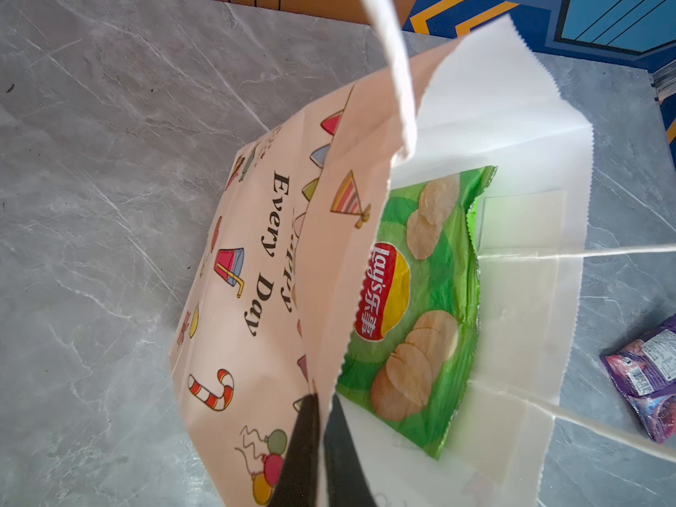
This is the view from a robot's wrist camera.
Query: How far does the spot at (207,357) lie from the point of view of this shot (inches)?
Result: 6.0
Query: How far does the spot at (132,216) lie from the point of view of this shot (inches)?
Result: 12.4
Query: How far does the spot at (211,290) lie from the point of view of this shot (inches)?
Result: 6.6
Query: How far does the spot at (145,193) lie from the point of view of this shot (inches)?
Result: 12.7
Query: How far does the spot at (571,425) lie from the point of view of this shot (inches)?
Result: 16.7
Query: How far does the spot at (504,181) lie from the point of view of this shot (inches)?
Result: 7.3
